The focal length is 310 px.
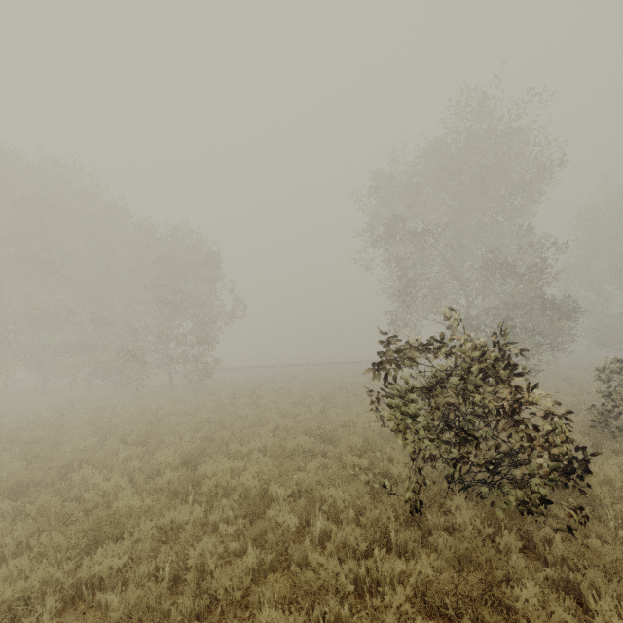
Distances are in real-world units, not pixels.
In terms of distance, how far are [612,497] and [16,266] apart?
25.4 metres

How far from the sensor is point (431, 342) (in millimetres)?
5297

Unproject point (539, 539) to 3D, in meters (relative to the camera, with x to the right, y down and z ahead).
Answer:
(3.58, 3.58, 4.88)

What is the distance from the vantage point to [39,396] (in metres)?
19.6

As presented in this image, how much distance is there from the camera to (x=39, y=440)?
35.0 feet

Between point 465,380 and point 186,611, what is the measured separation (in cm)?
467

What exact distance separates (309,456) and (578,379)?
20.2 metres

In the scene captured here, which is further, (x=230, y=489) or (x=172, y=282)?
(x=172, y=282)

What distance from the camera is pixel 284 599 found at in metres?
4.03

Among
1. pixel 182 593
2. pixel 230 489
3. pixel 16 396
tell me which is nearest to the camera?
pixel 182 593

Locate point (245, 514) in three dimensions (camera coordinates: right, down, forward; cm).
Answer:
(-129, 397, 609)

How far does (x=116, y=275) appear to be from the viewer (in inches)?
827

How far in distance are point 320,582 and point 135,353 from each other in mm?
18197

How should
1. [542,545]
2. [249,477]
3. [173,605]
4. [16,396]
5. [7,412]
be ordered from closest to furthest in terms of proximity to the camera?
[173,605]
[542,545]
[249,477]
[7,412]
[16,396]

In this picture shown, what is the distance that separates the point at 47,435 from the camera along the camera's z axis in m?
10.4

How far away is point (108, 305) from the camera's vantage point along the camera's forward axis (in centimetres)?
2348

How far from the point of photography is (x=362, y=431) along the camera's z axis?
9766 millimetres

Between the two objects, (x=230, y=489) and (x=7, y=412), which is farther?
(x=7, y=412)

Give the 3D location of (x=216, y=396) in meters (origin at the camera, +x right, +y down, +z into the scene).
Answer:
(-5.52, 4.96, 18.12)

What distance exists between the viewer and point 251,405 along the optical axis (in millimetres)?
14914

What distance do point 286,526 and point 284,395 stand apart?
1336 cm

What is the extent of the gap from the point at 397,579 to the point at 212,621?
2.37 metres

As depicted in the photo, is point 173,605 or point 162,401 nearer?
point 173,605
